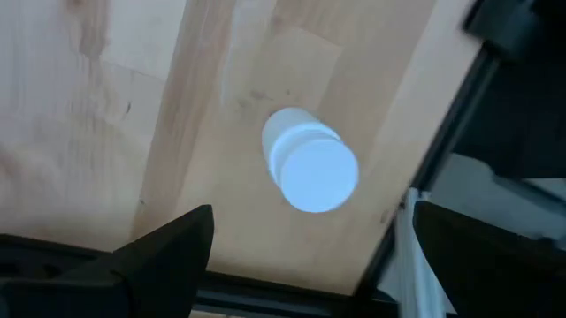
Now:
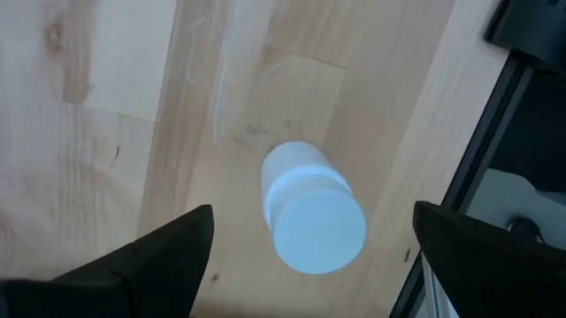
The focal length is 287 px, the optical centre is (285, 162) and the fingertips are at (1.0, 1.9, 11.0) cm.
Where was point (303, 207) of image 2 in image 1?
[307, 153]
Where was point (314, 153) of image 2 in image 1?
[311, 117]
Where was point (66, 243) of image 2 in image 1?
[74, 191]
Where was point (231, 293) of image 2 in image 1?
[226, 249]
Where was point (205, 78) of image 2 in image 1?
[216, 41]
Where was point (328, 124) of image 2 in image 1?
[323, 94]
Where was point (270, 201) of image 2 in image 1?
[276, 152]
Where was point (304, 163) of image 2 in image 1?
[306, 121]
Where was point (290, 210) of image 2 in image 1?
[296, 156]
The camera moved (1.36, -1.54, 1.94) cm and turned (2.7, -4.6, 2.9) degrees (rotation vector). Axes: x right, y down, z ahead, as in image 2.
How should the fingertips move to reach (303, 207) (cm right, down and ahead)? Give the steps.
Same point in image 1: (307, 153)
Lens distortion: small
Without the rotation = (307, 153) rotated by (-2.7, 4.6, -2.9) degrees = (330, 165)
Disparity in y = 165 - 207 = -42 px
Pixels from centre = 165 - 162 = 3 px
Depth = (focal length × move down - pixels from centre × move ahead) / disparity = (287 × (-1.54) - 3 × 1.94) / (-42) = (-441.98 - 5.82) / (-42) = -447.8 / (-42) = 10.7 cm
Right of the camera = (x - centre x) × depth / focal length = (303 - 285) × 10.7 / 287 = 0.7 cm
Down from the camera = (y - centre y) × depth / focal length = (207 - 162) × 10.7 / 287 = 1.7 cm
Offset = (right, down, depth) - fingertips = (0.7, 1.7, 10.7) - (1.0, 1.9, 11.0) = (-0.3, -0.2, -0.3) cm
Between the fingers? yes
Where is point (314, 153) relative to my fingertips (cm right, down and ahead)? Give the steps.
Same point in image 1: (311, 117)
Lens distortion: small
Without the rotation = (311, 117) rotated by (-2.7, 4.6, -2.9) degrees = (332, 129)
Disparity in y = 129 - 153 = -24 px
Pixels from centre = 129 - 162 = -33 px
Depth = (focal length × move down - pixels from centre × move ahead) / disparity = (287 × (-1.54) - (-33) × 1.94) / (-24) = (-441.98 - (-64.02)) / (-24) = -377.96 / (-24) = 15.7 cm
Right of the camera = (x - centre x) × depth / focal length = (314 - 285) × 15.7 / 287 = 1.6 cm
Down from the camera = (y - centre y) × depth / focal length = (153 - 162) × 15.7 / 287 = -0.5 cm
Offset = (right, down, depth) - fingertips = (1.6, -0.5, 15.7) - (1.0, 1.9, 11.0) = (0.6, -2.4, 4.7) cm
Between the fingers? no
